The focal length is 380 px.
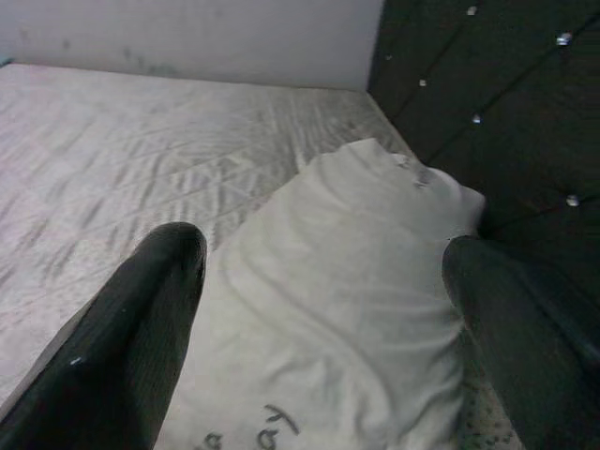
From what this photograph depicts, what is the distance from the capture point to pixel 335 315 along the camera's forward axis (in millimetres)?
369

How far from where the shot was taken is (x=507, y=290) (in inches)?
2.99

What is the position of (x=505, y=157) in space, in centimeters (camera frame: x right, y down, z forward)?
(36.1, -12.4, 69.9)

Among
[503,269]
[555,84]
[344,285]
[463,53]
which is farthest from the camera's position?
[463,53]

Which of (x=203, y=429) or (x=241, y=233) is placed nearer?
(x=203, y=429)

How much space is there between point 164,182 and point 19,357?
418 millimetres

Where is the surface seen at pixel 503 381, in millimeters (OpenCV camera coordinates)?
(40, 32, 77)

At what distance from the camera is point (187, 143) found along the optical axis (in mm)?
932

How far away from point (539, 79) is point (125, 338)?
738mm

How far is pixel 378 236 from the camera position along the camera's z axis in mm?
464

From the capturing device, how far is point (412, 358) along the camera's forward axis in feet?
1.151

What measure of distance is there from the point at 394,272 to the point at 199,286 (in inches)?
13.79

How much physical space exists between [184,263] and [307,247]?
35.7 cm

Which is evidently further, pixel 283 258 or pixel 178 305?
pixel 283 258

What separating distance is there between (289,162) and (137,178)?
34.1cm

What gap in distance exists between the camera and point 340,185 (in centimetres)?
55.8

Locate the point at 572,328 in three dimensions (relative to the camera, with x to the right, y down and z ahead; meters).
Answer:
(0.042, 0.017, 0.062)

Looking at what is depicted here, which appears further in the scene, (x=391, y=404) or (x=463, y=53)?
(x=463, y=53)

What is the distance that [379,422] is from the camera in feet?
1.008

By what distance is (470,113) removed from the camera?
802mm

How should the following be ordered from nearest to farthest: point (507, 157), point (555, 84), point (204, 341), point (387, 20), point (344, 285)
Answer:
point (204, 341) → point (344, 285) → point (555, 84) → point (507, 157) → point (387, 20)

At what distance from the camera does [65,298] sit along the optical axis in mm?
530

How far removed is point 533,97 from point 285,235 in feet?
1.611
